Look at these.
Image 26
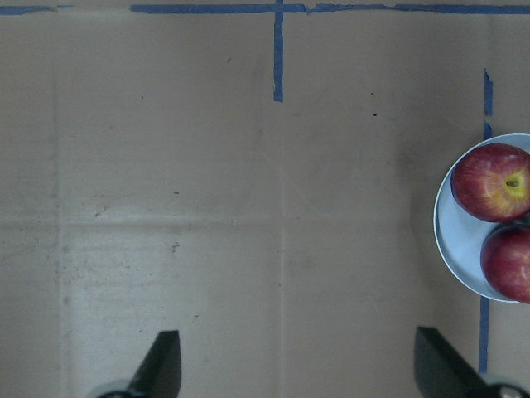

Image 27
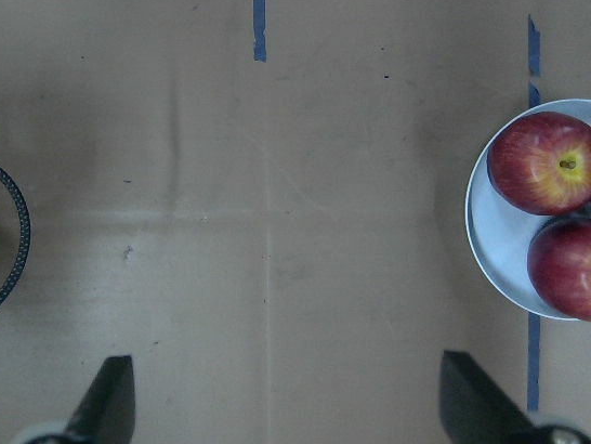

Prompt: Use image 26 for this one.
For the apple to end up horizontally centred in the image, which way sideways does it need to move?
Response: Left

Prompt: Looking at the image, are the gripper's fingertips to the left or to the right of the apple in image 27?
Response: Left

